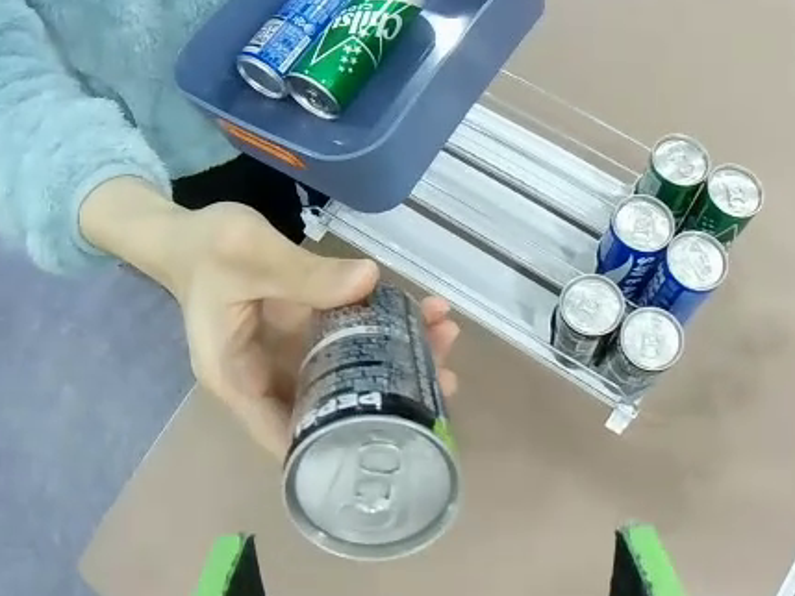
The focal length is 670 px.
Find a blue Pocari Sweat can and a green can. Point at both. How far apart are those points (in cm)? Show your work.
Blue Pocari Sweat can: at (630, 250), depth ≈ 52.0 cm
Green can: at (343, 60), depth ≈ 46.3 cm
Offset across the image ≈ 26.3 cm
Depth offset = 52.0 - 46.3 = 5.7 cm
Total distance = sqrt(offset across the image^2 + depth offset^2) = sqrt(26.3^2 + 5.7^2) = 26.9 cm
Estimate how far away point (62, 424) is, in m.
1.550
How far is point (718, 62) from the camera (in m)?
0.727
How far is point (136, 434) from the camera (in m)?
1.538
